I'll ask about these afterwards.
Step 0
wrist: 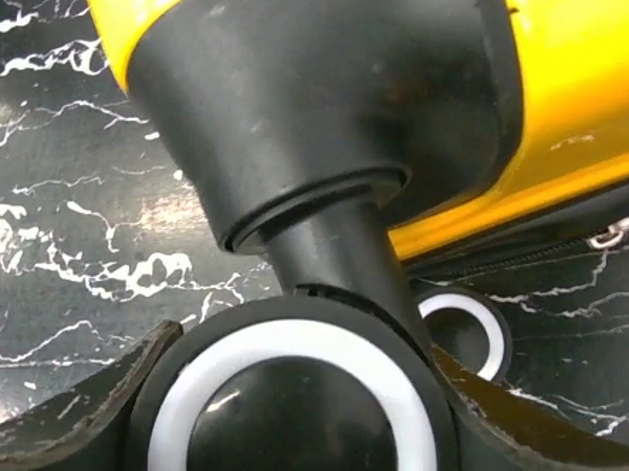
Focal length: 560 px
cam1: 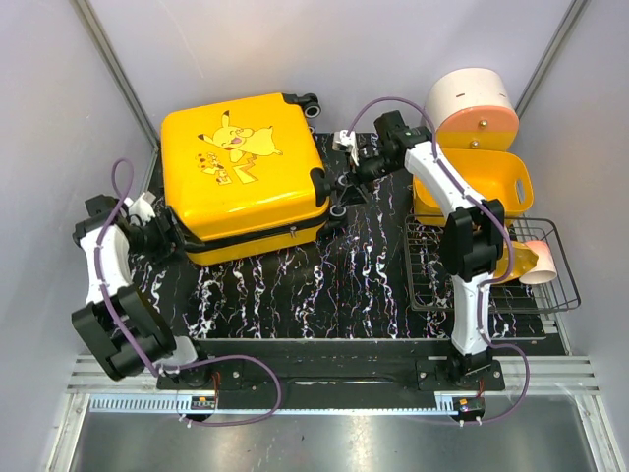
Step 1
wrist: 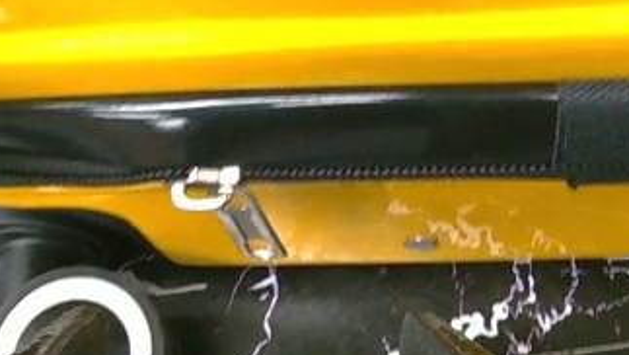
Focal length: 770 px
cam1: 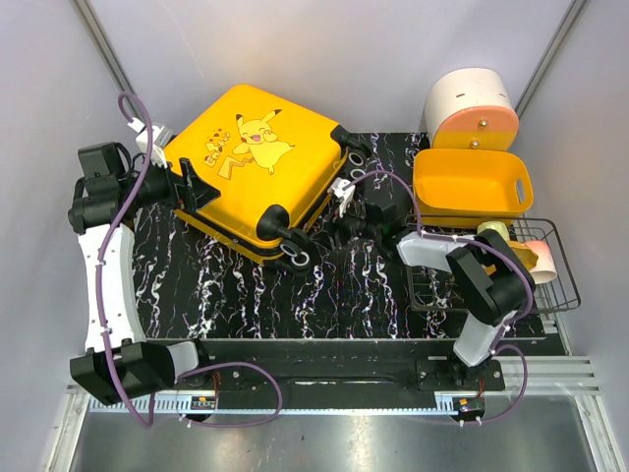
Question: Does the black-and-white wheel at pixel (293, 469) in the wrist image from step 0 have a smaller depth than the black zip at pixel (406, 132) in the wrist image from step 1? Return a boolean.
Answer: True

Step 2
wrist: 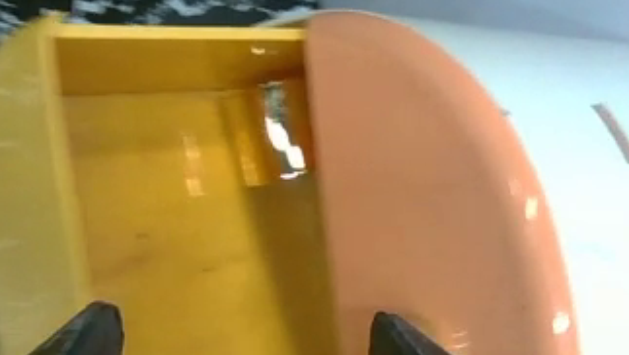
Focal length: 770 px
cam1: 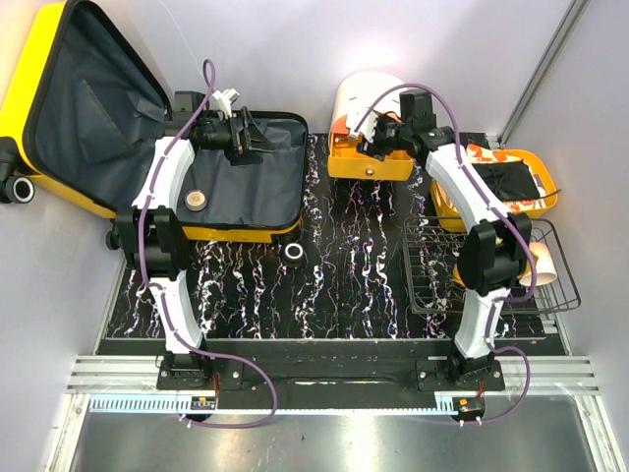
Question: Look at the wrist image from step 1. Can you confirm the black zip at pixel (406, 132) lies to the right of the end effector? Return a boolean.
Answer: True

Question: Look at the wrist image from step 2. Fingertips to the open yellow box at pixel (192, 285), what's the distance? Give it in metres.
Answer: 0.165 m.

